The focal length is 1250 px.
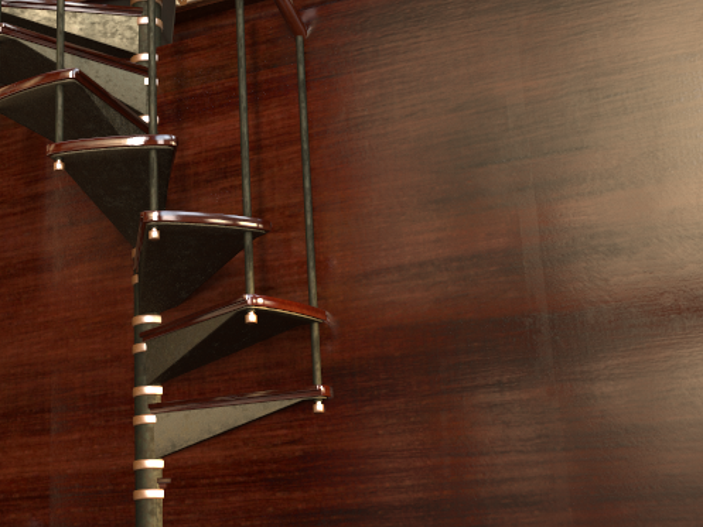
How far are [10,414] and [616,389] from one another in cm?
143

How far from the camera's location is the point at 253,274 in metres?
2.85

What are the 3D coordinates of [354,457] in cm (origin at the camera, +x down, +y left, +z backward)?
(41, 0, -267)

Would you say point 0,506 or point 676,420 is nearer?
point 676,420

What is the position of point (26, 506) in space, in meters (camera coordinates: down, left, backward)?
(0.58, 0.77, -2.94)

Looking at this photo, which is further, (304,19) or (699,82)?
(304,19)

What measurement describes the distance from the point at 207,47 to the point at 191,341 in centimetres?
76

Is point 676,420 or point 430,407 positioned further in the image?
point 430,407

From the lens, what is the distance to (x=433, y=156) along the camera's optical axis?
275 cm

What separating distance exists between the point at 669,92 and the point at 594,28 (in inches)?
8.4

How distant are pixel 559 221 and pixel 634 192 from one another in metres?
0.16

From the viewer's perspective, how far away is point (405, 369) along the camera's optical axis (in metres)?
2.67

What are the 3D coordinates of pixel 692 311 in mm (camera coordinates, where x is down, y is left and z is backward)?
(89, -644, -2488)

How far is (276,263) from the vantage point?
284 cm

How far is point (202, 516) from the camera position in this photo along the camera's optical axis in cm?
277

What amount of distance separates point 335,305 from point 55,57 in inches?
34.6

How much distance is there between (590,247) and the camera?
2.59 metres

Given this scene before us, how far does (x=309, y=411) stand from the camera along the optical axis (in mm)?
2730

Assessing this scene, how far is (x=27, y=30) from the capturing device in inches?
111

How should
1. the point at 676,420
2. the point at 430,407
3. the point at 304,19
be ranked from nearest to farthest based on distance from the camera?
1. the point at 676,420
2. the point at 430,407
3. the point at 304,19

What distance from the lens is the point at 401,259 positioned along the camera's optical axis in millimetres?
2730

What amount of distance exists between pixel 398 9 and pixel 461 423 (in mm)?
947

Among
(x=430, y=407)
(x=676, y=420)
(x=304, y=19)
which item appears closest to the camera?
(x=676, y=420)
